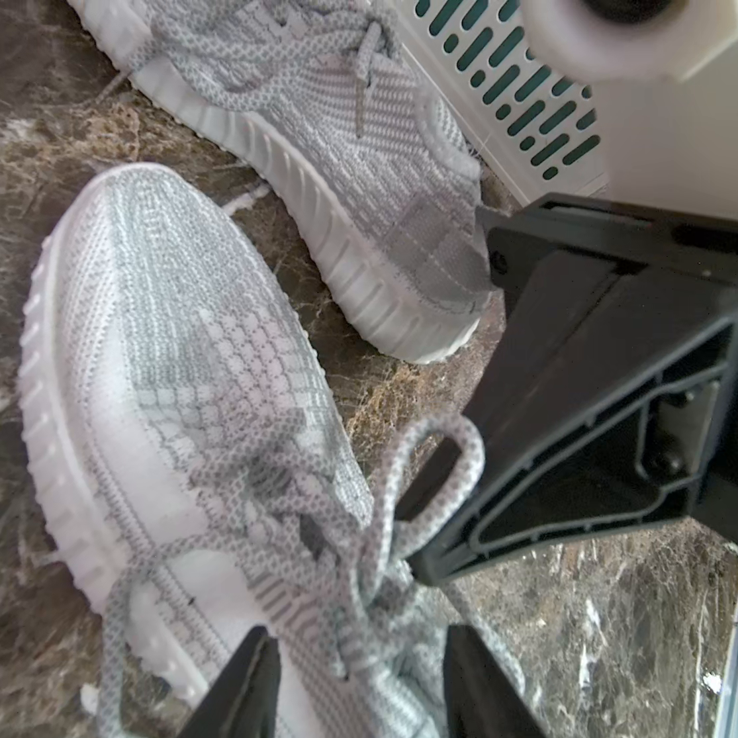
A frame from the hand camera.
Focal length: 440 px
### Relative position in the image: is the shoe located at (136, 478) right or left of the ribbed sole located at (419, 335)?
left

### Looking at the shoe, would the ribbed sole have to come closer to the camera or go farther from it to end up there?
closer

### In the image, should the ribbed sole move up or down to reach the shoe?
down

